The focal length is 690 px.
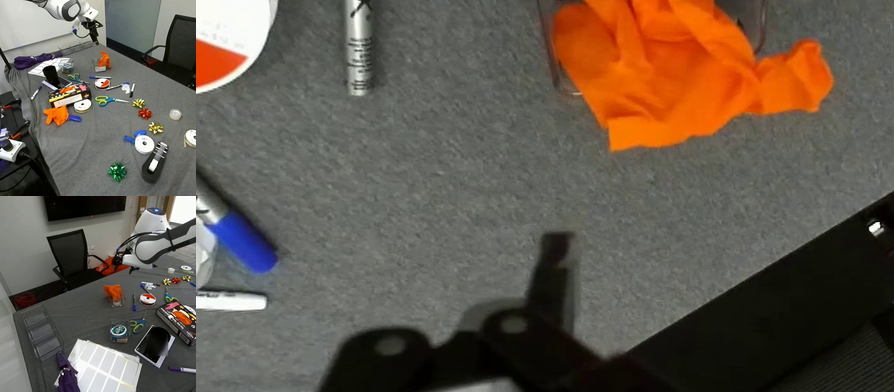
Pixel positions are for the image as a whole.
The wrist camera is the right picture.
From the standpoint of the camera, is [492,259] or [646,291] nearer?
[492,259]

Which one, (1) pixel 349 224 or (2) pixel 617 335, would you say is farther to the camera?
(2) pixel 617 335

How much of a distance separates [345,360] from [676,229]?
401 millimetres

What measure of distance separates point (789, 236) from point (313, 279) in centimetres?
34.0

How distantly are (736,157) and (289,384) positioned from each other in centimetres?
36.1

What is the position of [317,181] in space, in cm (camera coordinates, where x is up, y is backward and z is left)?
(0.9, -41.9, 12.9)

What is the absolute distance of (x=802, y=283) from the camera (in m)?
1.286

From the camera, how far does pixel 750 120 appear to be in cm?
43.6

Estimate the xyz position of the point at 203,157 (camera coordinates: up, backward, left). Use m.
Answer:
(0.021, -0.399, 0.181)

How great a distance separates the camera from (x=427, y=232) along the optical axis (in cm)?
45.6

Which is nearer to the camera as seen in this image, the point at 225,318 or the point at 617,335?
the point at 225,318

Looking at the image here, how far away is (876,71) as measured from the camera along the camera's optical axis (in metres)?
0.424

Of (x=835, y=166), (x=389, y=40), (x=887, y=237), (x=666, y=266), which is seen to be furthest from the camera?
(x=887, y=237)

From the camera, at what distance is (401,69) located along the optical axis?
380mm

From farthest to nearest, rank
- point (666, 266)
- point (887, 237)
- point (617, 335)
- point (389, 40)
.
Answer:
point (887, 237) > point (617, 335) > point (666, 266) > point (389, 40)

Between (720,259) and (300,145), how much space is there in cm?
30.3

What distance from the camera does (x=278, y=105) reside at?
38.5 centimetres

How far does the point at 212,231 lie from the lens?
41.4 cm

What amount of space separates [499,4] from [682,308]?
0.981ft

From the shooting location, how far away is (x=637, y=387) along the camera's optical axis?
9.1cm

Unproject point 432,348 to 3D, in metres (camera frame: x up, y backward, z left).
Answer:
(-0.024, -0.113, 0.017)

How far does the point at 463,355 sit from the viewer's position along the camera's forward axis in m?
0.117

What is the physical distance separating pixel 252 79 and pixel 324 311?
0.180 m
